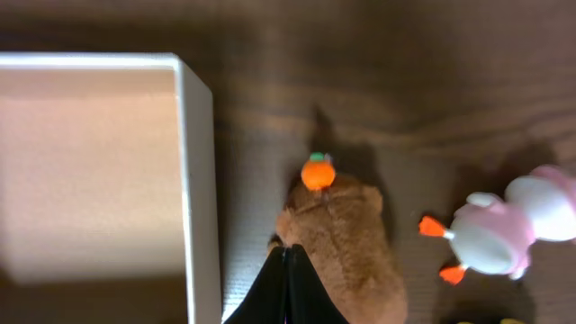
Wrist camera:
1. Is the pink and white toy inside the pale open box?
No
2. Which is further into the scene, the spot at (332, 242) or the spot at (392, 93)?
Probably the spot at (392, 93).
3. How far into the scene is the pink-and-white duck toy near (504, 229), counting from the camera?
That's 21.2 cm.
4. Now find how far the spot at (385, 296) is from the pink-and-white duck toy near (504, 229).
~11.9 cm
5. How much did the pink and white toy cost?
Can't tell from the photo
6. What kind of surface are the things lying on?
A dark brown wooden surface
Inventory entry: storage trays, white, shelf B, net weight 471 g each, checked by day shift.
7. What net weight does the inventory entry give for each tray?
The entry gives a net weight of 471 g for each tray.
